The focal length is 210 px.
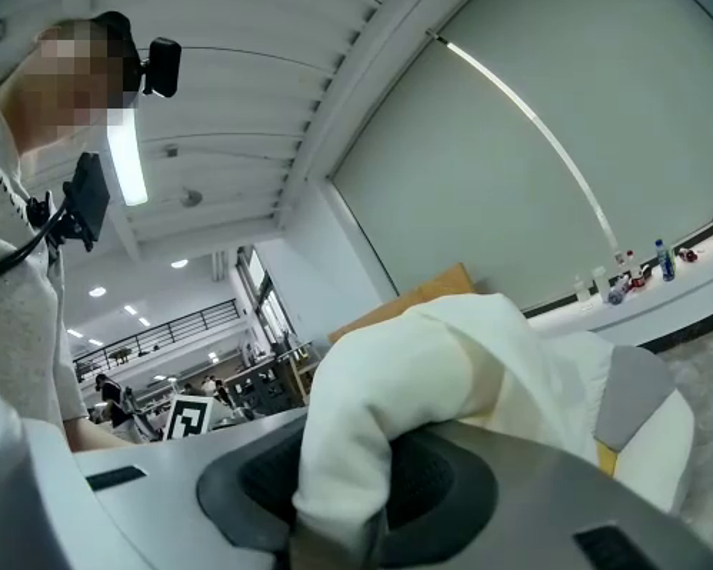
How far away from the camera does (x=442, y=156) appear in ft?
5.138

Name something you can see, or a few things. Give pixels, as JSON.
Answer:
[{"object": "seat", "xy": [659, 432]}, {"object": "cloth", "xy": [460, 360]}]

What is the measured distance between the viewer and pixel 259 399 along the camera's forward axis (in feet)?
8.760

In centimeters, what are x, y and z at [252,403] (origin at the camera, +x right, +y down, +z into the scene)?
(-150.6, 170.5, 265.2)

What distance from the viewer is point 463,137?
139.6 cm

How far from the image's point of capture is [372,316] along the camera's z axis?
226.7 cm

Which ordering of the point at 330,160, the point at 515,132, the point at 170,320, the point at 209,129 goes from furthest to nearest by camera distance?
the point at 170,320 → the point at 330,160 → the point at 209,129 → the point at 515,132

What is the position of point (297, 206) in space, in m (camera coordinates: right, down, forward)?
(-0.798, -1.089, 2.829)

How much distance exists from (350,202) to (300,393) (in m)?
2.610

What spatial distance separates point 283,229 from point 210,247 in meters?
1.133

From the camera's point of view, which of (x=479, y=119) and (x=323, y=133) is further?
(x=323, y=133)

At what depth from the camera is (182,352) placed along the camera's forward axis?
158.47 inches

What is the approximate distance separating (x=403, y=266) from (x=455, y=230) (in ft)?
2.092

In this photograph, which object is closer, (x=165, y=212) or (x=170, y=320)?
(x=165, y=212)

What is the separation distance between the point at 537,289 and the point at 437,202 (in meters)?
1.040

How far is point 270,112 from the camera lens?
5.492ft

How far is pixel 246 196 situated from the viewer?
2.541 meters

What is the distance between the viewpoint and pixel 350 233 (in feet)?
7.698
